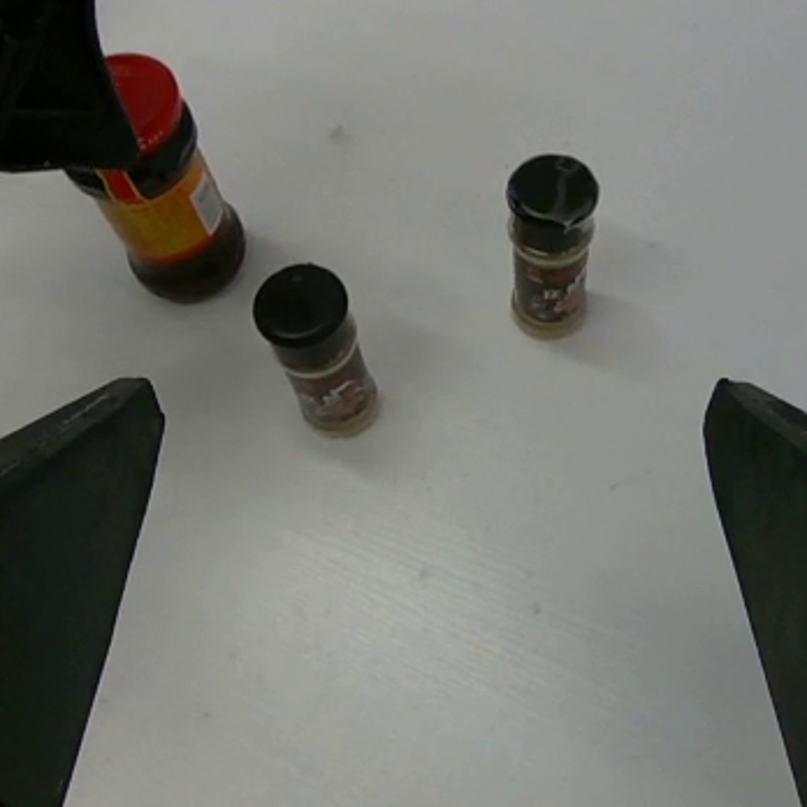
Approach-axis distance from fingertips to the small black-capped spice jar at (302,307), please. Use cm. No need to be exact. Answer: 16
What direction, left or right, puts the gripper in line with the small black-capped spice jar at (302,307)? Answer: left
